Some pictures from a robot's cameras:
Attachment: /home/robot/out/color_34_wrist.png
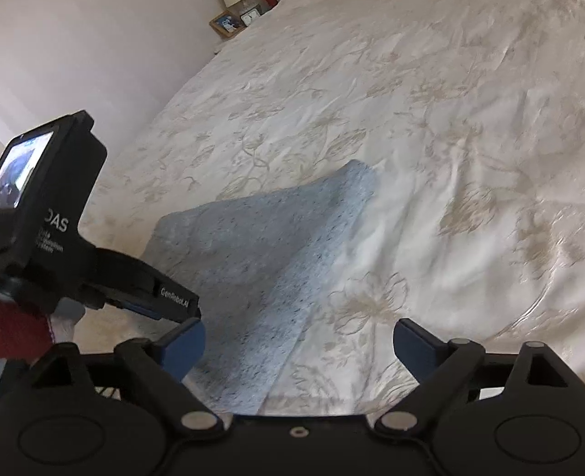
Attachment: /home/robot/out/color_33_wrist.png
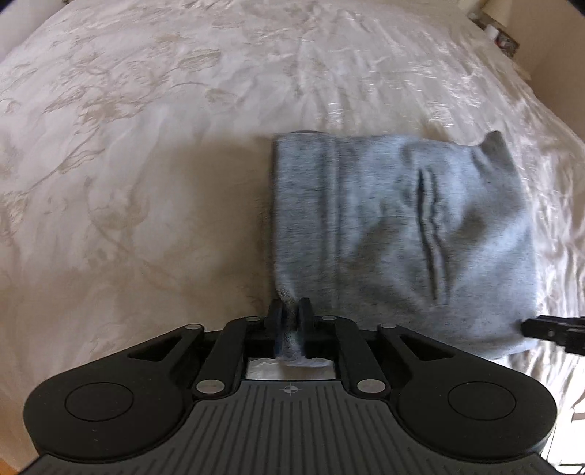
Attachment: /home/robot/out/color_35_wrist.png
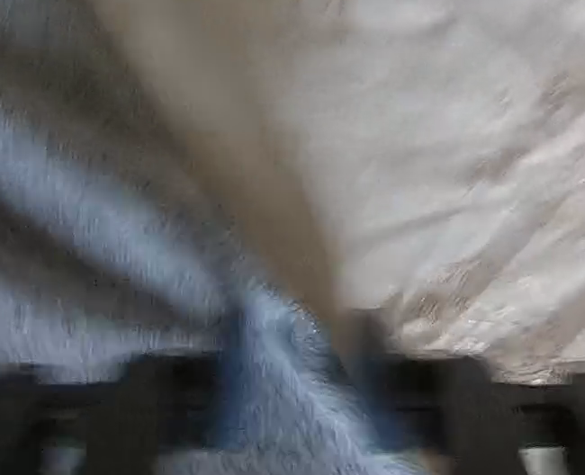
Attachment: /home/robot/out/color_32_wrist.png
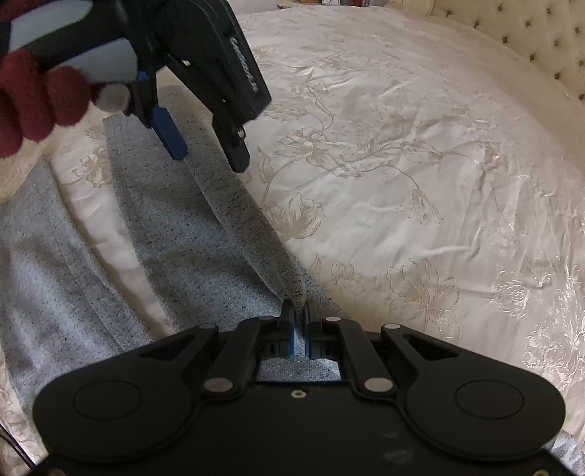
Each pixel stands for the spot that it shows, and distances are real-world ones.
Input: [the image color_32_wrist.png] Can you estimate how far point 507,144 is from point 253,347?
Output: Approximately 48.4 centimetres.
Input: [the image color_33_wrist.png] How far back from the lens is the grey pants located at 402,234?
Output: I'd estimate 16.0 centimetres.
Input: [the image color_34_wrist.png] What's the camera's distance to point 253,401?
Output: Roughly 25.8 centimetres from the viewpoint.
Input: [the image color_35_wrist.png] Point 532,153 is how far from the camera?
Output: Somewhere near 17.4 centimetres.
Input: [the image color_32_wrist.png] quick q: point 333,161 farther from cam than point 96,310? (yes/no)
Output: yes
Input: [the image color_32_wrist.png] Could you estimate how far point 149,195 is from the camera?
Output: The depth is 19.7 centimetres.
